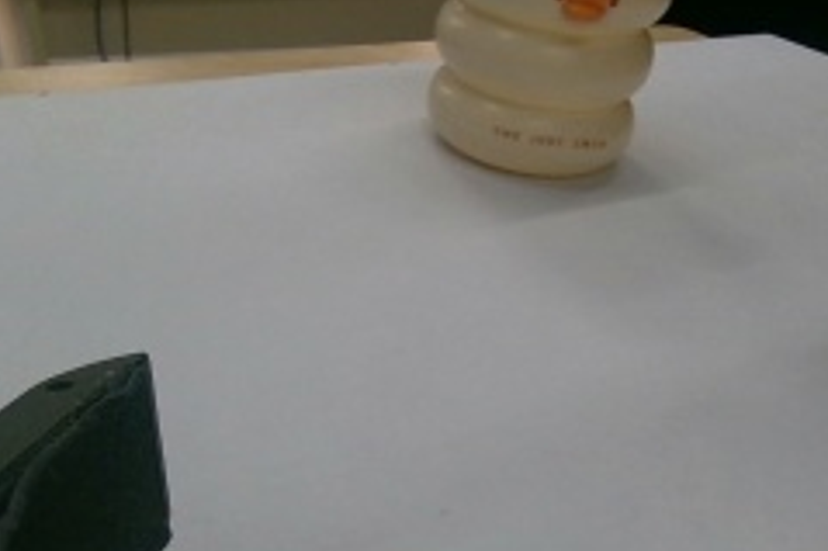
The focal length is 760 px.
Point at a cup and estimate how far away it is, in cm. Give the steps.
Pixel: (545, 57)
Endpoints: (437, 45), (650, 70)
Apparent size = sqrt((650 - 437)^2 + (70 - 45)^2) = 214 px
True size: about 9.7 cm
Distance from the camera = focal length * true size / apparent size = 760 * 9.7 / 214 = 34.4 cm
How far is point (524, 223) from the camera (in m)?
0.318
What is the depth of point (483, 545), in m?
0.183
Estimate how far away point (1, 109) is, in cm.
34.3
